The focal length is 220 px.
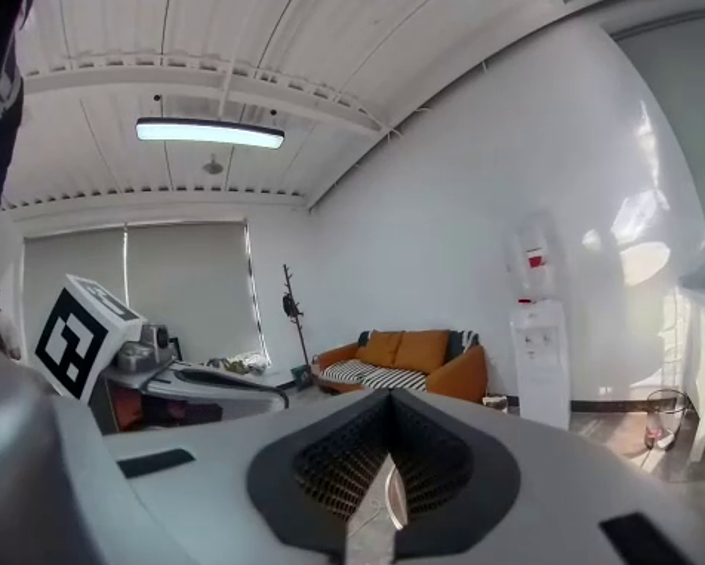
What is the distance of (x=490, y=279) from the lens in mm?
1469

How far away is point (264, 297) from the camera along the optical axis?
323.7cm

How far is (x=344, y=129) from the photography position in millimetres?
2194

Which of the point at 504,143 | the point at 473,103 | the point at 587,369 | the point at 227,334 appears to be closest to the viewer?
the point at 587,369

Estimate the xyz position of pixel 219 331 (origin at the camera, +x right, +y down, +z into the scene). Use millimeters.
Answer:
(-1851, 660, 2950)

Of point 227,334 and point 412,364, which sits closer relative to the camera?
point 412,364

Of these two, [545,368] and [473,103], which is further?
[473,103]

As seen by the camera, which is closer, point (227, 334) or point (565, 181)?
point (565, 181)

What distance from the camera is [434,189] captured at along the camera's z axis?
180.7cm

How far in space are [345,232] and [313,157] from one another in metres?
1.034

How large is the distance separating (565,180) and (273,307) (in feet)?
11.624

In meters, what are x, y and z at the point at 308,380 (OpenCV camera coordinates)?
(-0.629, 1.335, 2.970)

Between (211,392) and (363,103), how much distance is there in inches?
98.85

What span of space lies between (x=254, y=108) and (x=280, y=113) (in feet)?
0.812

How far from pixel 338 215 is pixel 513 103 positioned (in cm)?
242.8

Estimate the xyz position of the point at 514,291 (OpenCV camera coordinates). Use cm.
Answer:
(100.2, 5.5, 115.9)

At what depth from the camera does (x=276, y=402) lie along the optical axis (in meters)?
0.168

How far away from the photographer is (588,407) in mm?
870

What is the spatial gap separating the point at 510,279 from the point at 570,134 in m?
1.081

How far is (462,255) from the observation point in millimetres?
1648

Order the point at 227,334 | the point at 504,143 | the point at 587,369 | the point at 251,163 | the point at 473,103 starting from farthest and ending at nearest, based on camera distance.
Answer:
the point at 227,334
the point at 251,163
the point at 473,103
the point at 504,143
the point at 587,369

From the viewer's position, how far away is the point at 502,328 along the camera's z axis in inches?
55.76

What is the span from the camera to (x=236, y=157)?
2.340 meters
